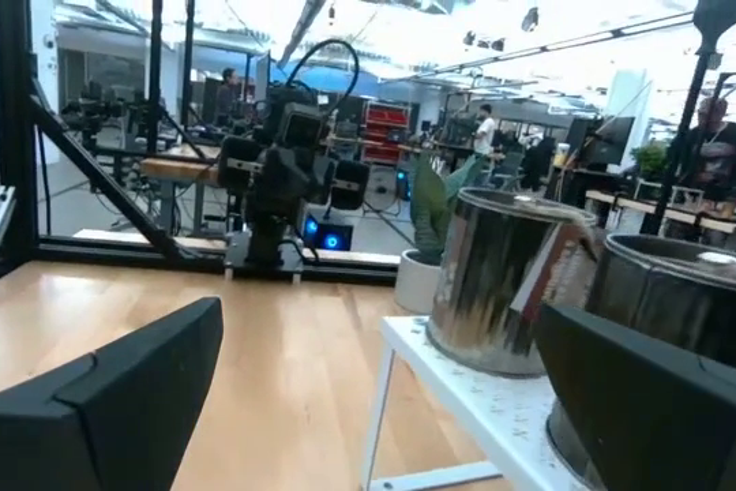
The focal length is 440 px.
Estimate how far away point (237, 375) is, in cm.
44.6
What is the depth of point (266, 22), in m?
4.66
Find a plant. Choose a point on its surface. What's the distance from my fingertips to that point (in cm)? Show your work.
Where the fingertips would meet: at (385, 318), depth ~ 10.9 cm
Plant: at (649, 156), depth ~ 338.0 cm
Forward = object depth - fingertip depth = 338.0 - 10.9 = 327.1 cm
Right of the fingertips ~ 235.4 cm
Down from the fingertips ~ -68.6 cm
Total distance = sqrt(forward**2 + right**2 + down**2) = sqrt(327.1**2 + 235.4**2 + (-68.6)**2) = 408.8 cm
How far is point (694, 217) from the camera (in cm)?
278.1
